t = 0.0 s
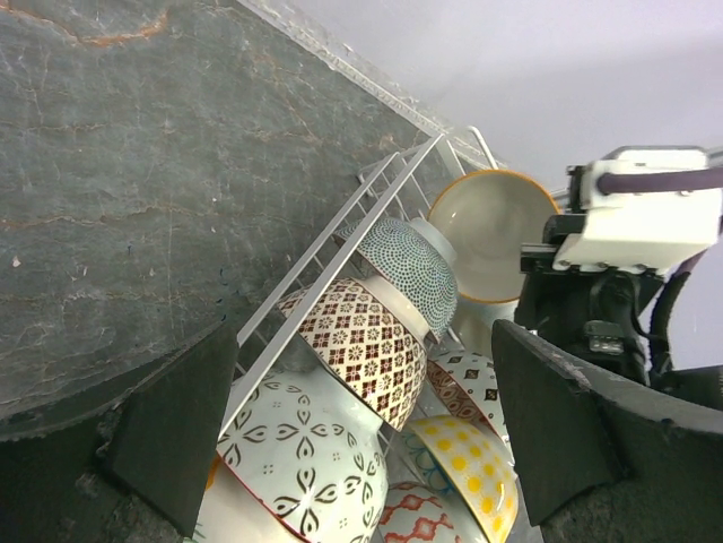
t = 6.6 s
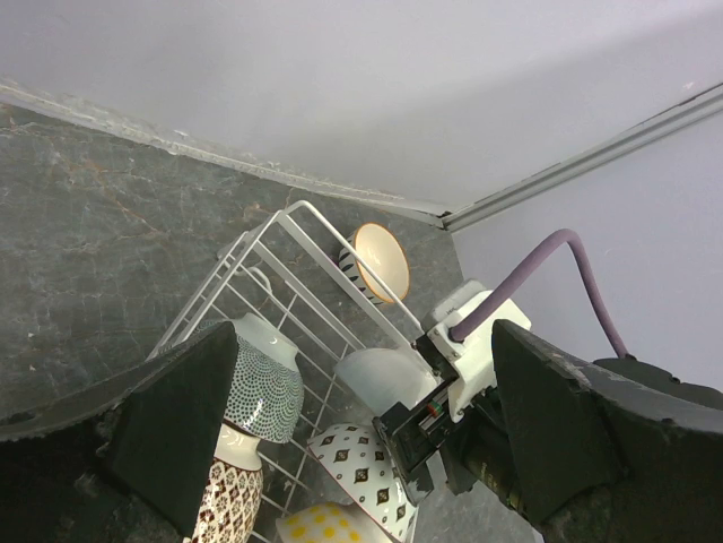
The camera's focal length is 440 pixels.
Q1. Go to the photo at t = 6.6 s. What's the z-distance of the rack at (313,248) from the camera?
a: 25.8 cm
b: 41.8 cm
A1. b

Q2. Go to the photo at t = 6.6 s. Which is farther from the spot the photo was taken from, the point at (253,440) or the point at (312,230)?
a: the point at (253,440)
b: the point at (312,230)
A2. b

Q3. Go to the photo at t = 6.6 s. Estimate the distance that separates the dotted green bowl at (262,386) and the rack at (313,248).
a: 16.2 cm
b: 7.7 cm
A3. a

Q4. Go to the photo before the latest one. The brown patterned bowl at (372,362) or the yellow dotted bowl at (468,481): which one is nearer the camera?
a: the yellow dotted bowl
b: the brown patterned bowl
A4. b

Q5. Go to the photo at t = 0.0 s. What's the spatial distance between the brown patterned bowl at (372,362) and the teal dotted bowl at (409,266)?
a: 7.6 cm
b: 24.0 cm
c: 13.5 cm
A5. a

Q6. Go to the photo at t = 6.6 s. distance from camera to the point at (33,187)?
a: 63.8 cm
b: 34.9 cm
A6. b

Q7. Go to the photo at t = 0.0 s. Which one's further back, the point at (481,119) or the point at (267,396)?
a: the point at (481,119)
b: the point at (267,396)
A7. a

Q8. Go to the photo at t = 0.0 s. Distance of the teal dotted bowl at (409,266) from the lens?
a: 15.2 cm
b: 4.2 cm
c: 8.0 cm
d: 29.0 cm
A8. d

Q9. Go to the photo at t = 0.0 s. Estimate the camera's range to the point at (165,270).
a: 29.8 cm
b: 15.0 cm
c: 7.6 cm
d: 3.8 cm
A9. a

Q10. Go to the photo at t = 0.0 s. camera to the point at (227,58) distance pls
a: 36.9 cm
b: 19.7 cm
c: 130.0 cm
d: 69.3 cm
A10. a

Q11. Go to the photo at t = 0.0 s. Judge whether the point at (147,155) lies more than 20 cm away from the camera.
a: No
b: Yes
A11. b

